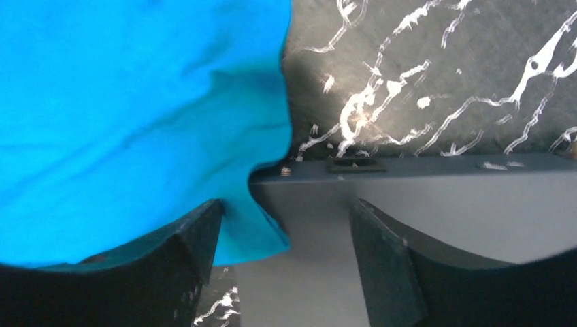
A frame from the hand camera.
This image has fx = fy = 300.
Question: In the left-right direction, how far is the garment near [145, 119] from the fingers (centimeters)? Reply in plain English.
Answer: The side offset from the fingertips to the garment near [145, 119] works out to 7.8 centimeters to the left.

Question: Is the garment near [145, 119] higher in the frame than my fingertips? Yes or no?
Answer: Yes.

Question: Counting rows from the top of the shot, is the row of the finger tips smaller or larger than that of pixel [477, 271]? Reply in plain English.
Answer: The row number is smaller for the finger tips.

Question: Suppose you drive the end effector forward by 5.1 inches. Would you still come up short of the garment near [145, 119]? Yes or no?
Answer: no

